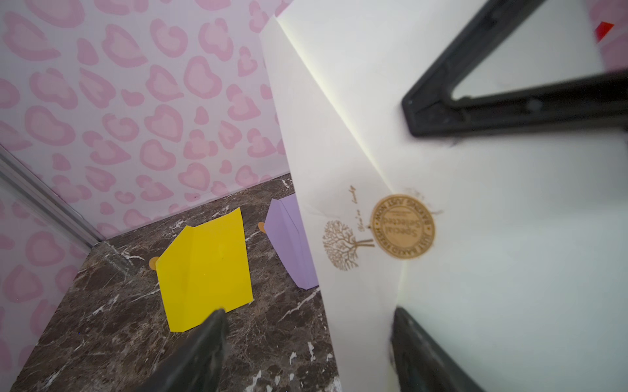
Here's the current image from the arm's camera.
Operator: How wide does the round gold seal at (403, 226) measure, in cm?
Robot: Approx. 2.3 cm
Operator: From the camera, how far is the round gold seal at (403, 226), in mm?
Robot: Approx. 84 mm
